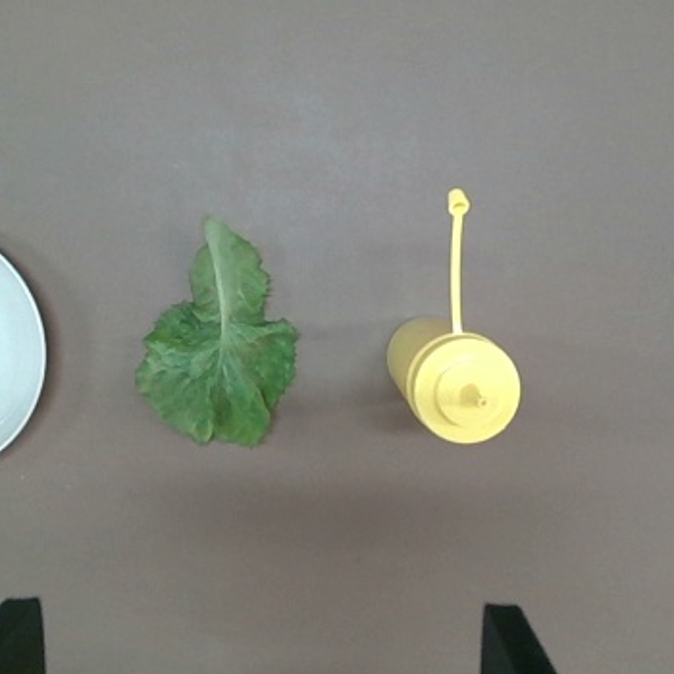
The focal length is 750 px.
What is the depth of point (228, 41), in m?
0.56
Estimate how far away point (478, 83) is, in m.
0.56
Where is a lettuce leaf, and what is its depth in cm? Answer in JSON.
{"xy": [218, 368], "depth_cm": 57.4}
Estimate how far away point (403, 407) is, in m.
0.59
